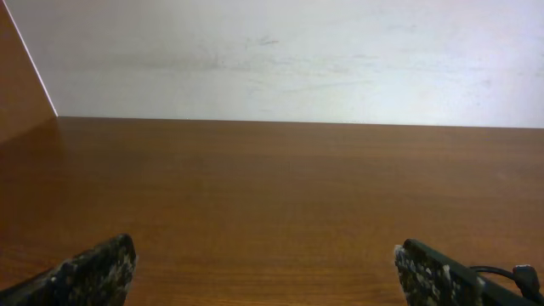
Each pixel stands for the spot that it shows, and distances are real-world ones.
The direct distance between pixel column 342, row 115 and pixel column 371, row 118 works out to 0.067 m.
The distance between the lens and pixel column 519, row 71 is 0.546 m.
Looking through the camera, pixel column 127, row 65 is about 0.588 m away.
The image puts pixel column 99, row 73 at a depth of 0.600 m.
